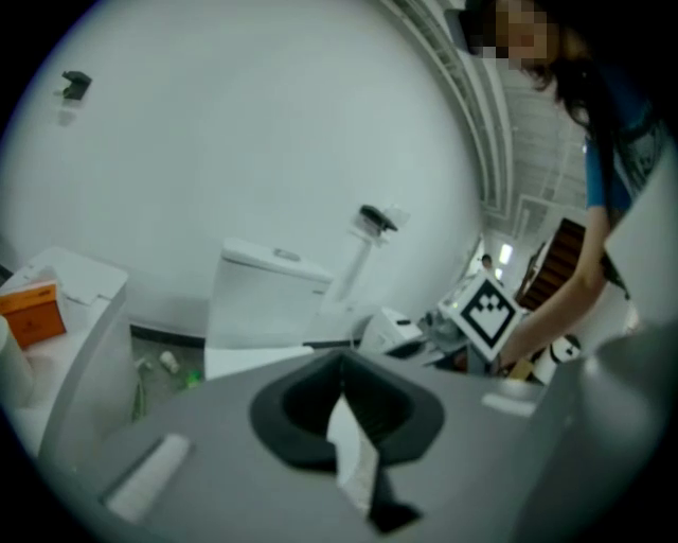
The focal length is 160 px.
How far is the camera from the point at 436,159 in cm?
108.0

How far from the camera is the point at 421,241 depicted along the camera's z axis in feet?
4.543

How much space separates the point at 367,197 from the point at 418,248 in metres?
0.816

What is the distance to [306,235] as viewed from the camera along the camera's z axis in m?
0.794

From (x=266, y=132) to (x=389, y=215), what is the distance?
80.5 cm

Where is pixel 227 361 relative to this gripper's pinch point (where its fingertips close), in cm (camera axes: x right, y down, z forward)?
(-31.9, 19.3, 24.1)

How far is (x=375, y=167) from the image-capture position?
0.830m

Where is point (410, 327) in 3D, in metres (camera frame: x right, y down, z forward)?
(0.562, 0.446, 1.186)

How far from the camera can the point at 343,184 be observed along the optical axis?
0.780m

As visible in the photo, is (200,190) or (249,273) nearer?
(249,273)

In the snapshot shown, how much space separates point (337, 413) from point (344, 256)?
791 millimetres

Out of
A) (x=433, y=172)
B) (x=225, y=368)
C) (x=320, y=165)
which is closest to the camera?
(x=225, y=368)

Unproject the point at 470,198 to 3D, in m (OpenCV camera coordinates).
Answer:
(1.821, -1.021, 1.750)

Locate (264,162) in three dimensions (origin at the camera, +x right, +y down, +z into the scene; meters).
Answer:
(-0.316, -0.453, 0.550)

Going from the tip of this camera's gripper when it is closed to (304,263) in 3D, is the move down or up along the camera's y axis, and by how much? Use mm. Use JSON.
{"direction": "up", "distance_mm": 81}

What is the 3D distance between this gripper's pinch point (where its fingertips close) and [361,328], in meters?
1.412

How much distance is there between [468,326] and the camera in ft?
0.391

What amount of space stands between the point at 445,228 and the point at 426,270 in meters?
0.532

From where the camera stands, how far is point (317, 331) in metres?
1.126

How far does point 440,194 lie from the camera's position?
1.282 meters

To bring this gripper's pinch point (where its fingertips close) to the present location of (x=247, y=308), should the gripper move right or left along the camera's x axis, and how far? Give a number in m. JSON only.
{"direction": "left", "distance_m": 0.270}

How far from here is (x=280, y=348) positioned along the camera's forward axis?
1.652 ft

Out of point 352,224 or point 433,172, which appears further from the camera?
point 433,172

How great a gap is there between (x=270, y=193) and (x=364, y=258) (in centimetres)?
68.4

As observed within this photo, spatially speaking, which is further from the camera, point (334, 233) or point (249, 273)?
point (334, 233)

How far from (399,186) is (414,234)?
1.533 ft

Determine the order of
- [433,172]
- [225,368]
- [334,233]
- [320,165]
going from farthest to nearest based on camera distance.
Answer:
[433,172]
[334,233]
[320,165]
[225,368]
